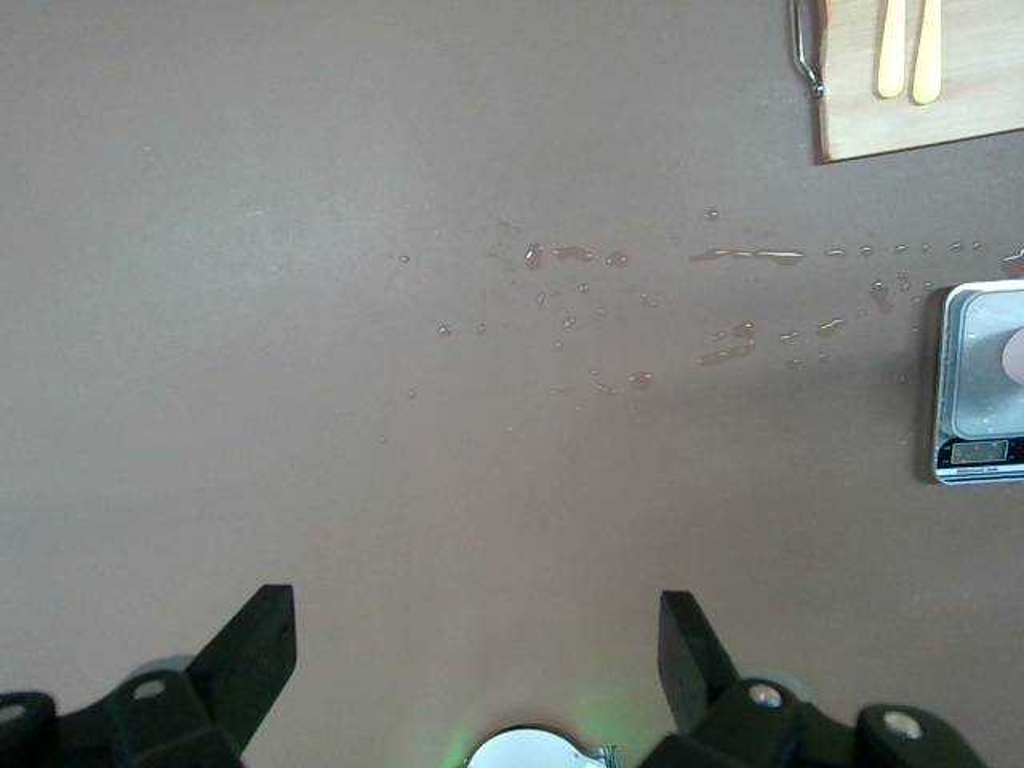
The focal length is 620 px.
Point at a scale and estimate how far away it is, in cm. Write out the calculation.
Location: (980, 330)
Edges: (977, 284), (977, 482)
Apparent size = 482 - 284 = 198 px
Actual size ≈ 20.2 cm
Distance from the camera = focal length * actual size / apparent size = 620 * 20.2 / 198 = 63.3 cm
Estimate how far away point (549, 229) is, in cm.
60.0
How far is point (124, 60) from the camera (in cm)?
57.1
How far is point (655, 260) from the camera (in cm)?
60.5
